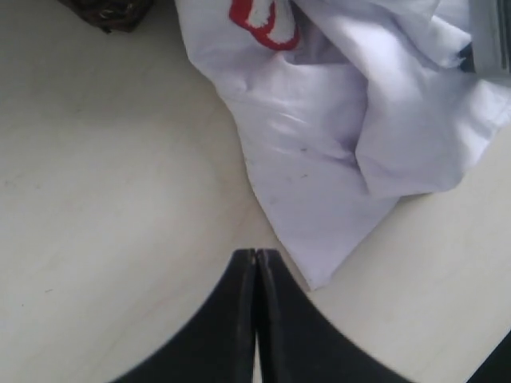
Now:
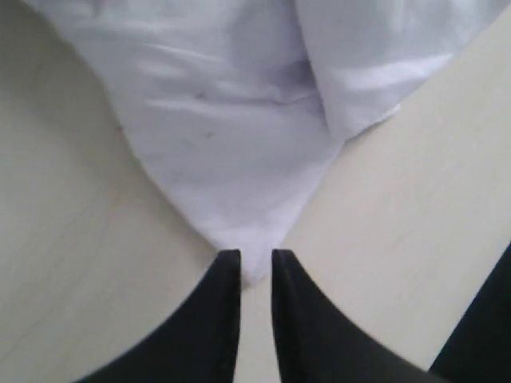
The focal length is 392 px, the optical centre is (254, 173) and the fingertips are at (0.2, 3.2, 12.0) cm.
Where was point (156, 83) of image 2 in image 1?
[279, 137]
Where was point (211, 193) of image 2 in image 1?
[295, 218]
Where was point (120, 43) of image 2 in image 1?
[261, 109]
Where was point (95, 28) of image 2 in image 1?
[246, 97]
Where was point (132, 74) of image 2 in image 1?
[264, 128]
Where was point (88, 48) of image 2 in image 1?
[236, 107]
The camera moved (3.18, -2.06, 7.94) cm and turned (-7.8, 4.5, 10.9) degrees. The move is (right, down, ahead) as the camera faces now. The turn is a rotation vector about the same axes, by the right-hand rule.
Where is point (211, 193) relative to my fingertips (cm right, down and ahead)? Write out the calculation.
Same point in image 1: (295, 218)
Lens distortion: small
Corrected for the turn = (295, 218) rotated by (7.8, -4.5, -10.9) degrees = (267, 159)
Shift in x = 267 - 211 = 56 px
Pixels from centre = 267 - 254 = 13 px
Depth = (focal length · move right - pixels from centre · move ahead) / shift = (392 · 3.18 - 13 · 7.94) / 56 = (1246.56 - 103.22) / 56 = 1143.34 / 56 = 20.4 cm
Right of the camera = (x - centre x) · depth / focal length = (211 - 254) · 20.4 / 392 = -2.2 cm
Down from the camera = (y - centre y) · depth / focal length = (193 - 173) · 20.4 / 392 = 1.0 cm
Offset = (right, down, depth) - fingertips = (-2.2, 1.0, 20.4) - (0.2, 3.2, 12.0) = (-2.4, -2.2, 8.4) cm
If I closed now, would that point be between the fingertips? no
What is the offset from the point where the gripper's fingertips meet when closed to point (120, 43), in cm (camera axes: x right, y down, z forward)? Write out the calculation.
Same point in image 1: (261, 109)
Lens distortion: small
Corrected for the turn = (261, 109) rotated by (7.8, -4.5, -10.9) degrees = (212, 55)
Shift in x = 212 - 120 = 92 px
Pixels from centre = 212 - 254 = -42 px
Depth = (focal length · move right - pixels from centre · move ahead) / shift = (392 · 3.18 - (-42) · 7.94) / 92 = (1246.56 - (-333.48)) / 92 = 1580.04 / 92 = 17.2 cm
Right of the camera = (x - centre x) · depth / focal length = (120 - 254) · 17.2 / 392 = -5.9 cm
Down from the camera = (y - centre y) · depth / focal length = (43 - 173) · 17.2 / 392 = -5.7 cm
Offset = (right, down, depth) - fingertips = (-5.9, -5.7, 17.2) - (0.2, 3.2, 12.0) = (-6.1, -8.9, 5.2) cm
If I closed now, would that point be between the fingertips? no
